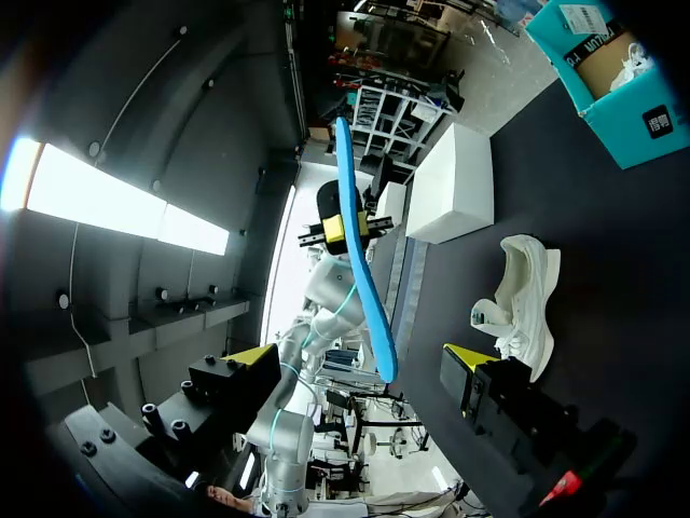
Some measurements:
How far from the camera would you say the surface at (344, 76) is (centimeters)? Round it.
About 239 cm from the camera.
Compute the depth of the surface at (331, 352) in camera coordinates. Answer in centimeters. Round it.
About 374 cm from the camera.
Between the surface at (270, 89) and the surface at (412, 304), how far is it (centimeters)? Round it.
About 391 cm, straight-line.
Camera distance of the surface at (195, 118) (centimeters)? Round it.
Roughly 186 cm.
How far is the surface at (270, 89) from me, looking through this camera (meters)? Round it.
About 2.67 m from the camera.
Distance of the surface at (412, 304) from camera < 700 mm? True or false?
False
